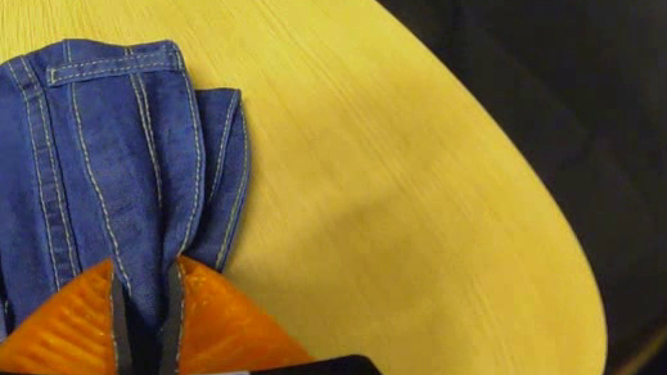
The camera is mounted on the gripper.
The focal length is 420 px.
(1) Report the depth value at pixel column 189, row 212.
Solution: Pixel column 189, row 212 sits about 0.154 m away.
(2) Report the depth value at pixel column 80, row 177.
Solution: Pixel column 80, row 177 sits about 0.139 m away.
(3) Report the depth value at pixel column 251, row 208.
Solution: Pixel column 251, row 208 sits about 0.184 m away.
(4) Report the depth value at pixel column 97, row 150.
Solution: Pixel column 97, row 150 sits about 0.144 m away.
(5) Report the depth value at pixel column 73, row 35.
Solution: Pixel column 73, row 35 sits about 0.198 m away.
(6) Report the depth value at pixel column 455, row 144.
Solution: Pixel column 455, row 144 sits about 0.240 m away.
